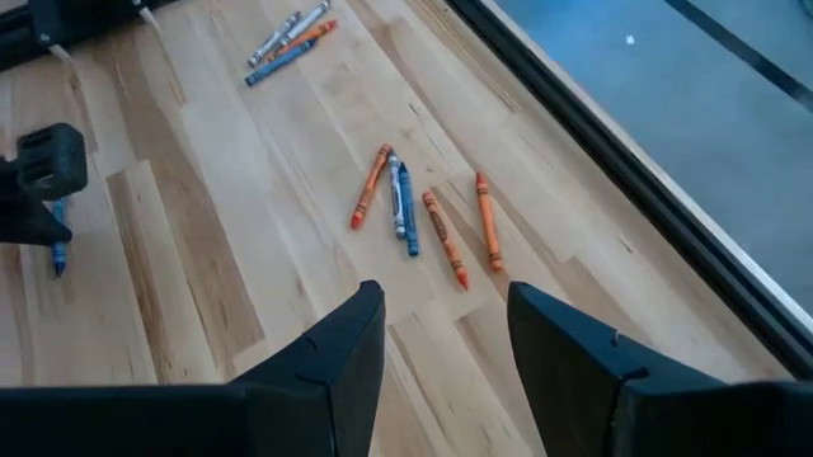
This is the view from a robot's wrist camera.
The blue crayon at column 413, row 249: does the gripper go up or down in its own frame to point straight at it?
Down
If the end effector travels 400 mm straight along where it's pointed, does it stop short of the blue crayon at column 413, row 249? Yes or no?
No
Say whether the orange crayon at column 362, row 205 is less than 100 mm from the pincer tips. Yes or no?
No
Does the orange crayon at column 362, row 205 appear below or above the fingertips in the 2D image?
Above
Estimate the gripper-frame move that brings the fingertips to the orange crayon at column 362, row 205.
57 mm left, 53 mm down, 251 mm forward
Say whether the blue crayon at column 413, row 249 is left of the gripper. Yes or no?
Yes
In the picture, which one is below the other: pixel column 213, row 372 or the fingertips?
Pixel column 213, row 372
